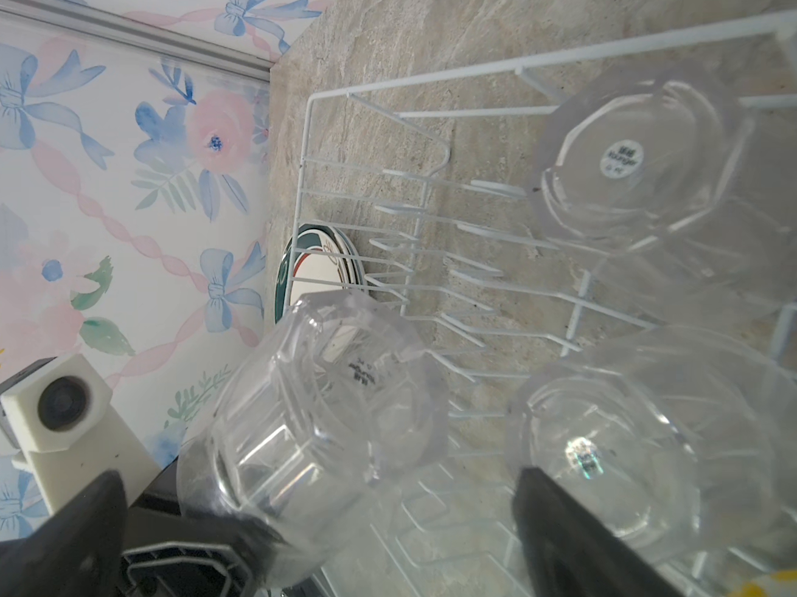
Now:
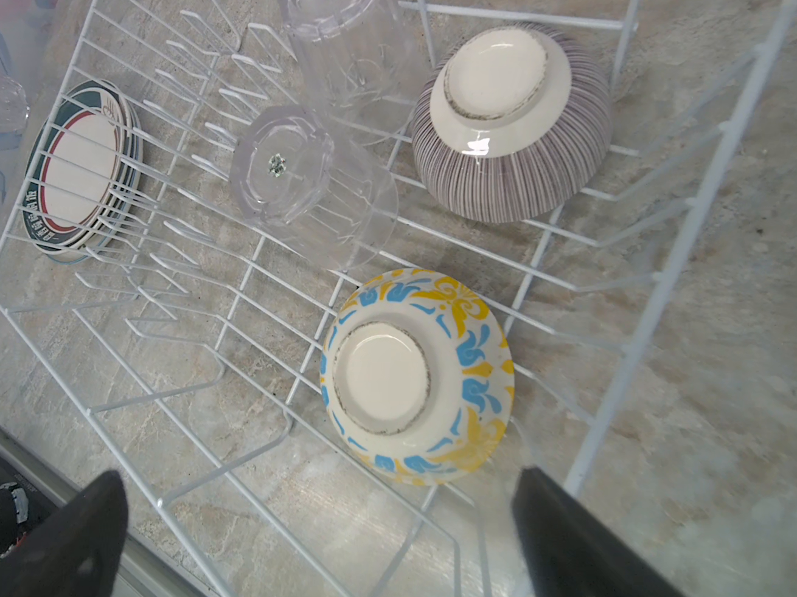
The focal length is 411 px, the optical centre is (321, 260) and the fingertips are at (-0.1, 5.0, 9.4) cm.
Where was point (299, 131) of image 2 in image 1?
[625, 427]
